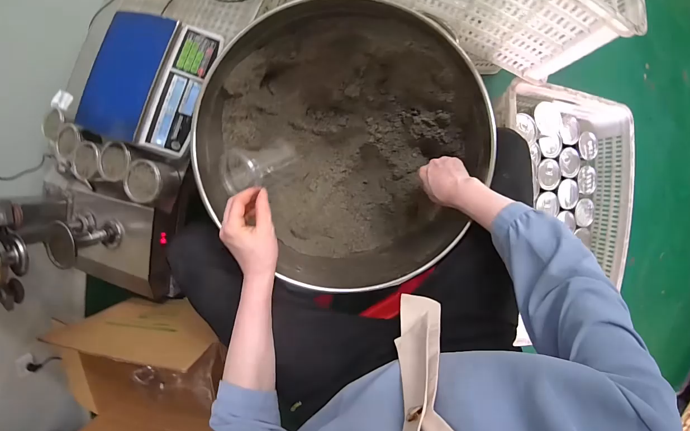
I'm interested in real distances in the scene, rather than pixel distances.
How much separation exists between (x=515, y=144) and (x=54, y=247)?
92.7 centimetres

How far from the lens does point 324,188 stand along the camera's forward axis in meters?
0.829

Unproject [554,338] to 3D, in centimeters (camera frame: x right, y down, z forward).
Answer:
(24.0, 13.9, 32.1)

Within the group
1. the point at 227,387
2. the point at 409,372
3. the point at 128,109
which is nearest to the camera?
the point at 409,372

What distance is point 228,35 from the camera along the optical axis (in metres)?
0.666

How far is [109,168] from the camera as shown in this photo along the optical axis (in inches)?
23.71

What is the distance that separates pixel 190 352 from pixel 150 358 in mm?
76

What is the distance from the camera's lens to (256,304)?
1.533 feet

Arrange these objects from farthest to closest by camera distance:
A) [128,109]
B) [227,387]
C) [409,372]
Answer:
[128,109] → [227,387] → [409,372]

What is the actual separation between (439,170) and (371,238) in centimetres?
33.8

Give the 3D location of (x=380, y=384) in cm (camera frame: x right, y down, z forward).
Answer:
(5.0, 21.3, 39.7)

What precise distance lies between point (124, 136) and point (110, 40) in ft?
0.789

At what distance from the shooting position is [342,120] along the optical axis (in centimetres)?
74.0

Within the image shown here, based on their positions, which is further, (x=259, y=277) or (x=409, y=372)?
(x=259, y=277)

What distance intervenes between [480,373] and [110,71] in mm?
816

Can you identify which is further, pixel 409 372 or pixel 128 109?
pixel 128 109

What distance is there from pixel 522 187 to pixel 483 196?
0.101 metres

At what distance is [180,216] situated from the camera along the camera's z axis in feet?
2.682

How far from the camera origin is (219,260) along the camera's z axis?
513 mm

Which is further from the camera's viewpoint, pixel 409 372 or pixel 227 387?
pixel 227 387

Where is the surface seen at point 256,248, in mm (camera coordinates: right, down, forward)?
(-122, 47, 470)

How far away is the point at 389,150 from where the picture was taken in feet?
2.448

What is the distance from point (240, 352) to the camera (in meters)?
0.452
